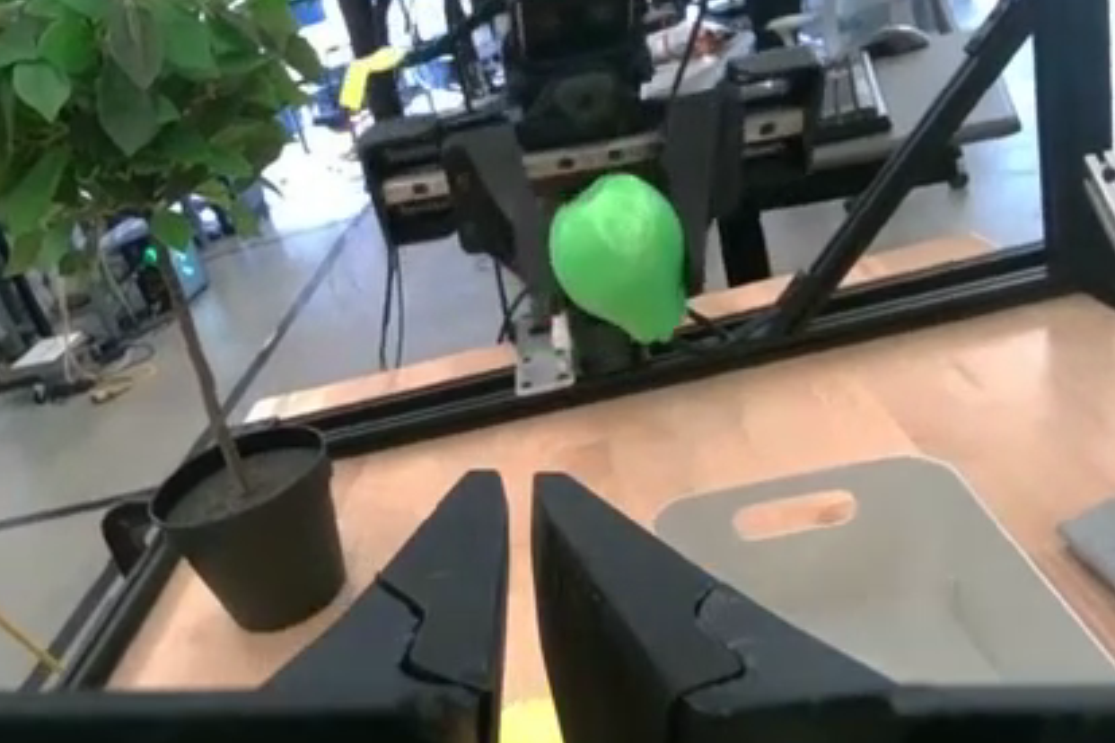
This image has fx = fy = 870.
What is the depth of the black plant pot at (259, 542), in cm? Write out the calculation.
Physical span: about 9.3 cm
Edge pixels: (192, 566), (329, 497)
Span in pixels = sqrt((329 - 192)^2 + (566 - 497)^2) = 153 px
Depth = focal length * physical span / span in pixels = 870 * 9.3 / 153 = 52.9 cm
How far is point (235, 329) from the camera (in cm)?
427.9
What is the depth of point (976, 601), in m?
0.383
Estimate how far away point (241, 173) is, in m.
0.454
